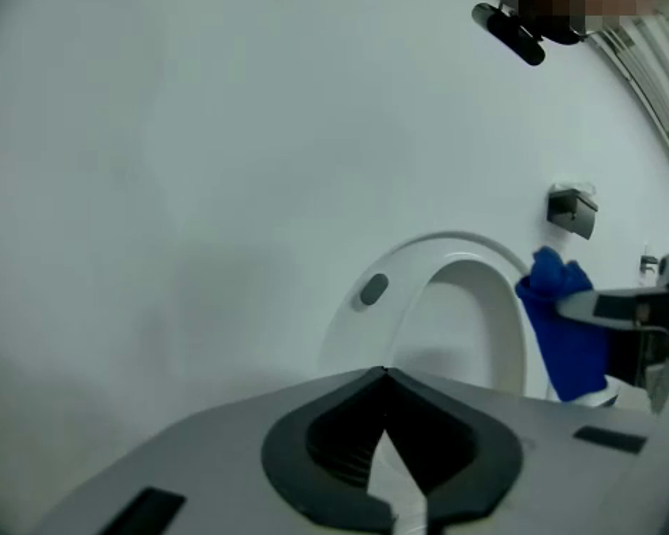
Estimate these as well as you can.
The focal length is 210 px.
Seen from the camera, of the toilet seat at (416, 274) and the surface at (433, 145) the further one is the surface at (433, 145).
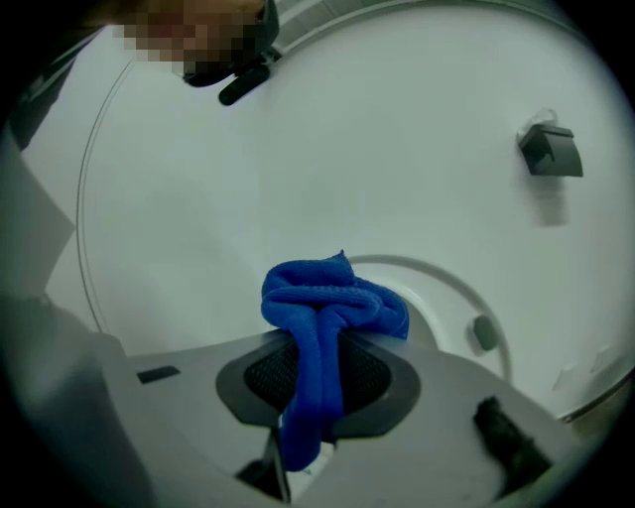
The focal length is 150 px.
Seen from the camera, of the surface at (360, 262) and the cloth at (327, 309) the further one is the surface at (360, 262).
